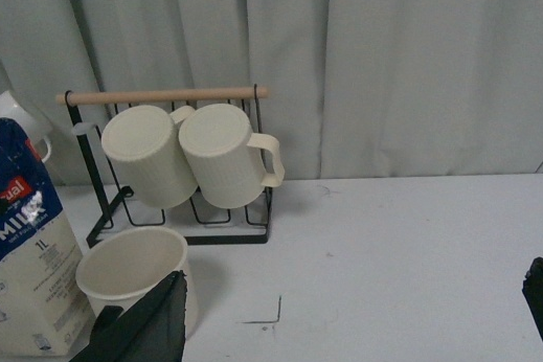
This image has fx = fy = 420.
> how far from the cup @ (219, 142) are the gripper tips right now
336 millimeters
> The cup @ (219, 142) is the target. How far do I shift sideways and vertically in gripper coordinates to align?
95 millimeters left, then 107 millimeters down
